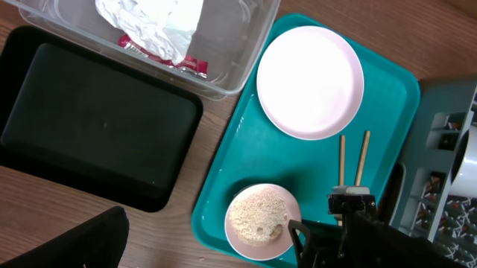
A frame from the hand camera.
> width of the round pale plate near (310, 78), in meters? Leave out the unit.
0.183
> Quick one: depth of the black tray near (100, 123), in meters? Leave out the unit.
0.368
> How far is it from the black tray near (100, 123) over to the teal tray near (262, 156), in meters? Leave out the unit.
0.261
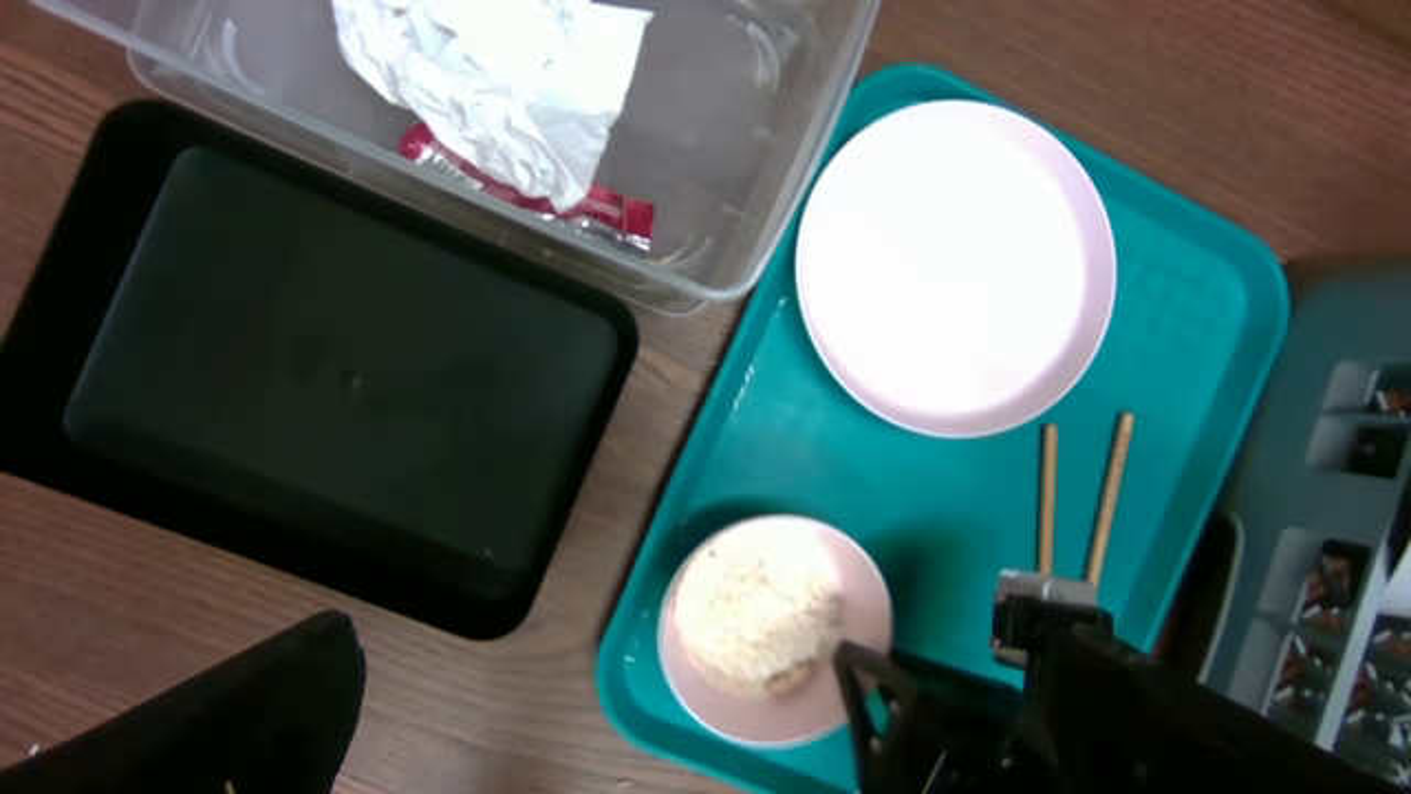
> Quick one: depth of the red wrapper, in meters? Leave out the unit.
0.352
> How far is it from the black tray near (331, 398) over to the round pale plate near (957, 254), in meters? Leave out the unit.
0.356
